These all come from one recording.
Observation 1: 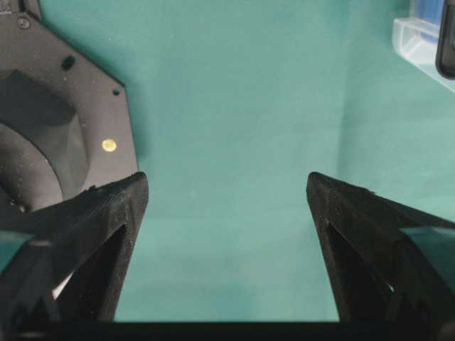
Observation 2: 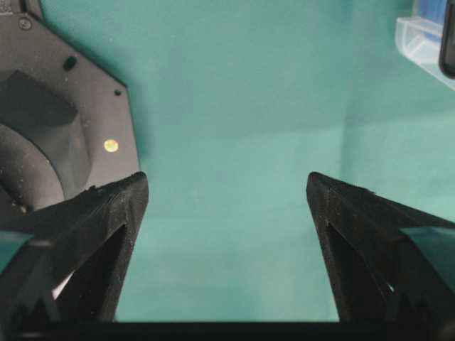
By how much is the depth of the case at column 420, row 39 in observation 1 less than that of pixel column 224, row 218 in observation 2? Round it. 10cm
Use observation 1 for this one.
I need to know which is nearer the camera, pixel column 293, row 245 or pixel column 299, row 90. pixel column 299, row 90
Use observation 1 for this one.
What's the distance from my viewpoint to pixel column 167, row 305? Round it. approx. 48cm
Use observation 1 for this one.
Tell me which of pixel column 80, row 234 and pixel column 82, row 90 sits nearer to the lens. pixel column 80, row 234
